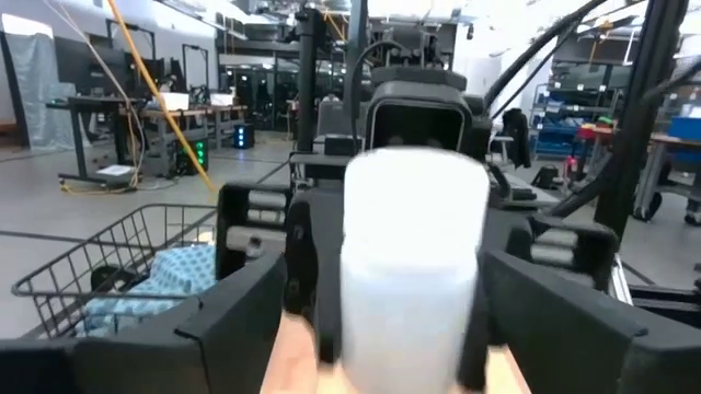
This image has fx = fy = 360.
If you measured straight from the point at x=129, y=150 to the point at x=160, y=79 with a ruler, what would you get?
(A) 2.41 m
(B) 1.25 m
B

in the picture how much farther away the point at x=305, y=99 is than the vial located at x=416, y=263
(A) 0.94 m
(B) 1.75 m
A

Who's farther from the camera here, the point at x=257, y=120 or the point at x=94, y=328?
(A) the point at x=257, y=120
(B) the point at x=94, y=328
A

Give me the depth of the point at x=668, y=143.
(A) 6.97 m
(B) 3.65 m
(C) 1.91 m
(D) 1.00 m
B

